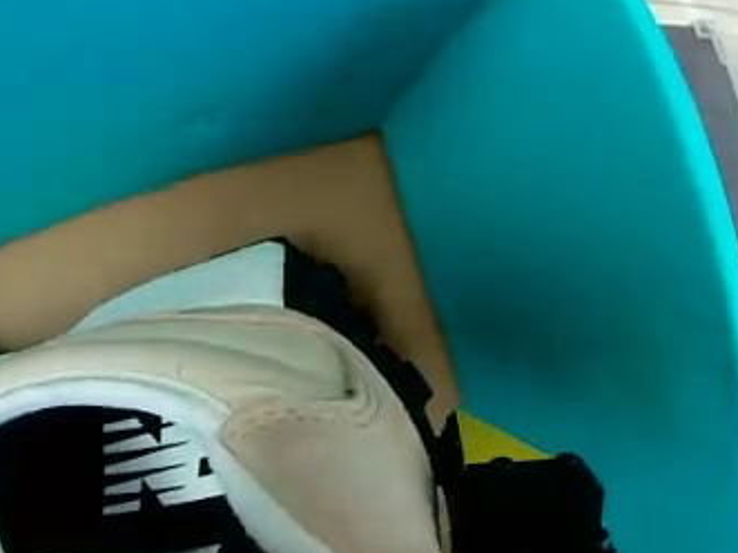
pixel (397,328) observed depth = 19cm
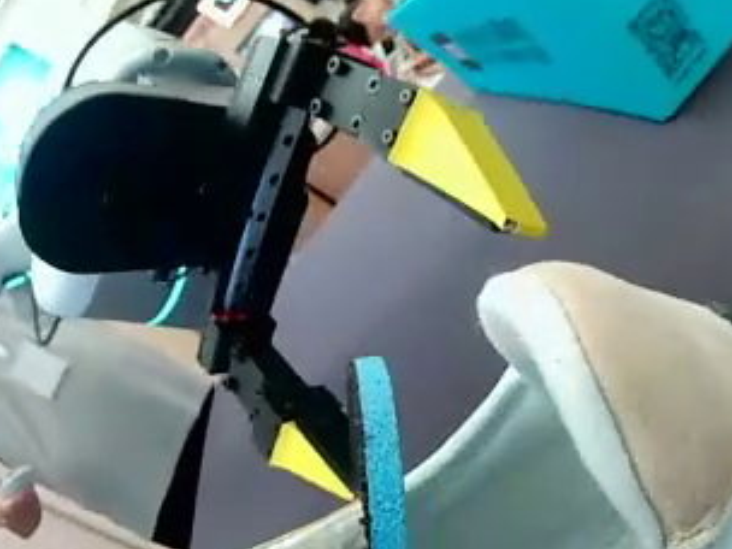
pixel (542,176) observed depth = 34cm
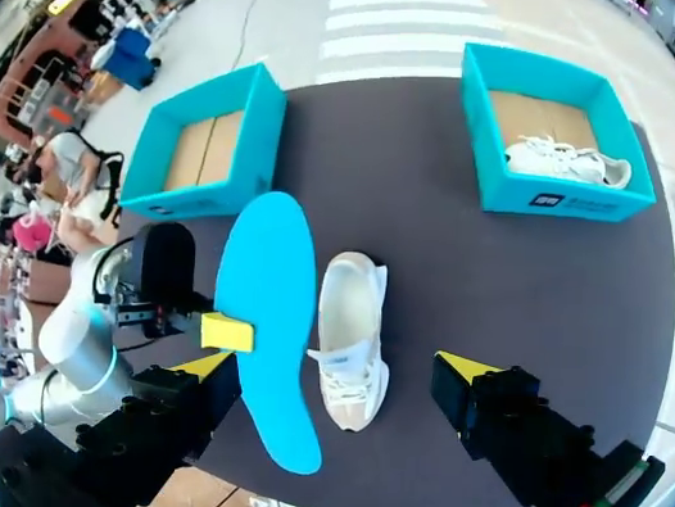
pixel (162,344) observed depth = 54cm
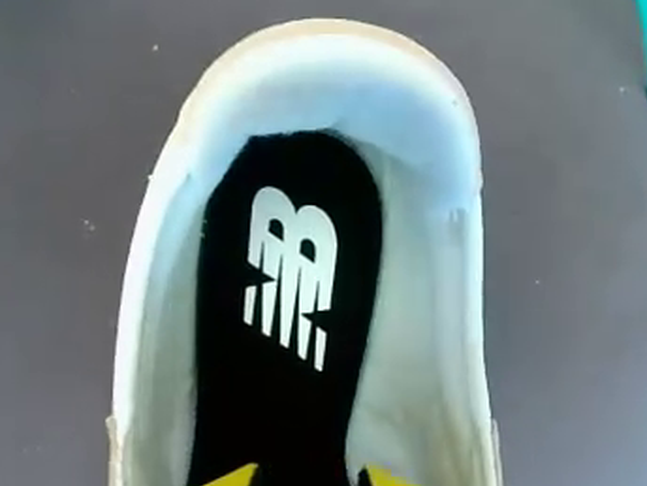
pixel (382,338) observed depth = 12cm
